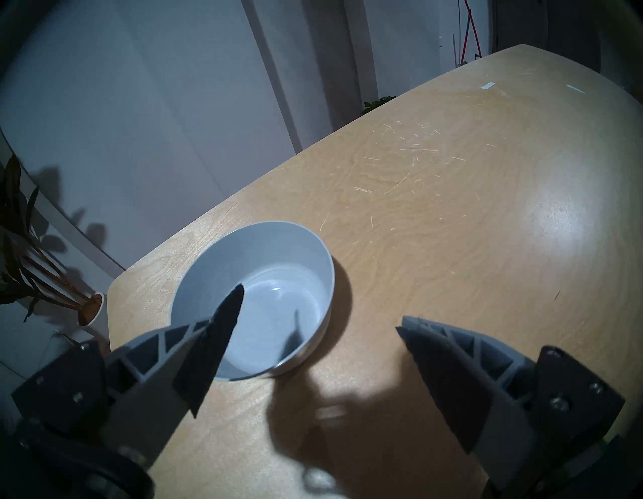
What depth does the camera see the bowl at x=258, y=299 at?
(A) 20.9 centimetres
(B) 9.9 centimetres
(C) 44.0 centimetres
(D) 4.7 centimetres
A
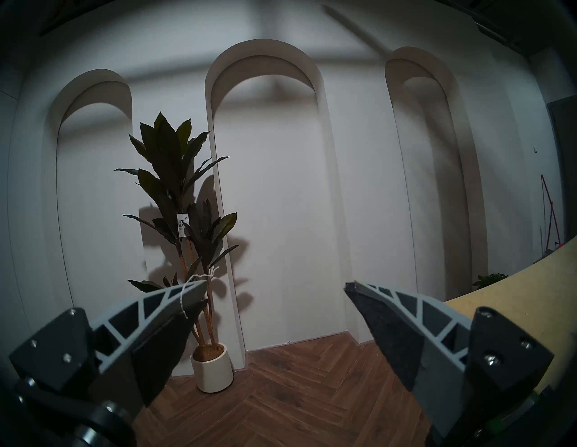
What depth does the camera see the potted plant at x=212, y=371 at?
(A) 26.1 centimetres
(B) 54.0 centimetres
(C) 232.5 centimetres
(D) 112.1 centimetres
D
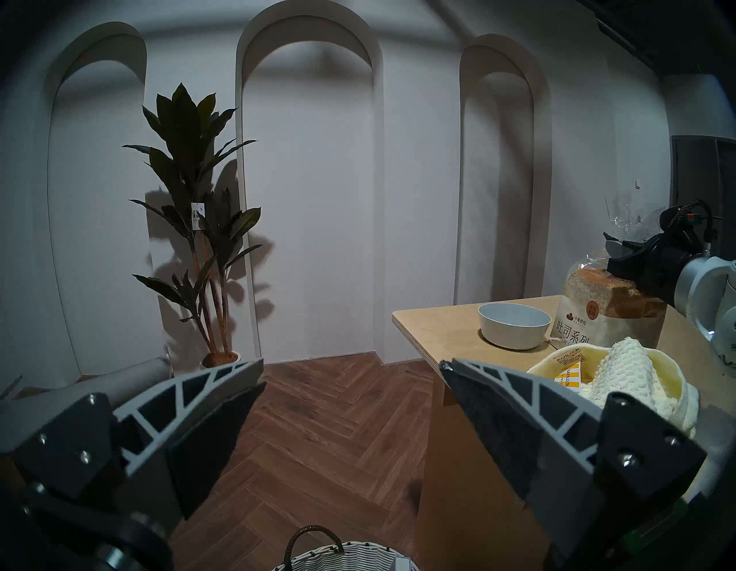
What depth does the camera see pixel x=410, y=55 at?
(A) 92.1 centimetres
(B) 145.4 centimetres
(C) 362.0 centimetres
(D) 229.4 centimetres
B
